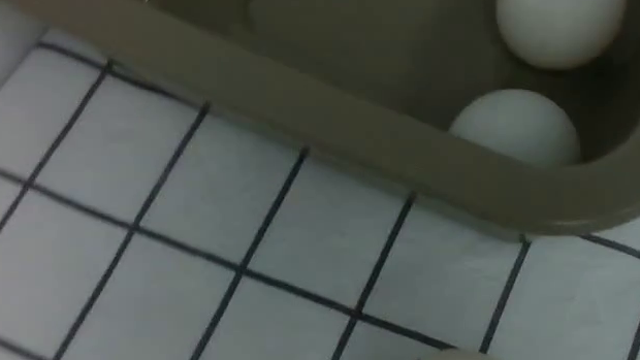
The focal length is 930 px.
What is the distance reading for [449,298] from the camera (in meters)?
0.286

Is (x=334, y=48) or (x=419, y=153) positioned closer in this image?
(x=419, y=153)

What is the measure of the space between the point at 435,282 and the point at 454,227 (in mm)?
20

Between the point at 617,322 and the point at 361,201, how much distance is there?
0.299 ft

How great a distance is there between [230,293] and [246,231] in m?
0.022

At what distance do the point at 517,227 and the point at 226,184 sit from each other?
143mm

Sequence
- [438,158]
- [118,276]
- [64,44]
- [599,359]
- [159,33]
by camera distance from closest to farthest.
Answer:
1. [438,158]
2. [159,33]
3. [599,359]
4. [118,276]
5. [64,44]

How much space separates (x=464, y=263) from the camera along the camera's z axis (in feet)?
0.955

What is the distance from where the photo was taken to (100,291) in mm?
309

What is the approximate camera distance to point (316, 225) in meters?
0.308

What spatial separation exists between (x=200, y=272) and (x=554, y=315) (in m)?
0.114

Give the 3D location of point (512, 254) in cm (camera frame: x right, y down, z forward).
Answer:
(6.1, 2.3, 28.9)

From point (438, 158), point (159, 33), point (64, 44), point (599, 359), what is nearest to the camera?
point (438, 158)

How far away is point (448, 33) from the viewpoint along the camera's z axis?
1.103 ft

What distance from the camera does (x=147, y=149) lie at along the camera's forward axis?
33.4 cm

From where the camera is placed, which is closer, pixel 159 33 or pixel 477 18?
pixel 159 33

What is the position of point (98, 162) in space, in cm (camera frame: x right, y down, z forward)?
(-7.7, -0.6, 33.5)

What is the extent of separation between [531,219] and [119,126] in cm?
18.7

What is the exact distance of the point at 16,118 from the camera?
347mm

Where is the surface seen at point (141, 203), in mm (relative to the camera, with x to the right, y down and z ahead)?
(-60, 8, 323)

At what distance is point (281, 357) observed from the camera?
287mm

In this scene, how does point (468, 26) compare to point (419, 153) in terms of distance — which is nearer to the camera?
point (419, 153)

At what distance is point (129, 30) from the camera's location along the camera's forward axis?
0.237m
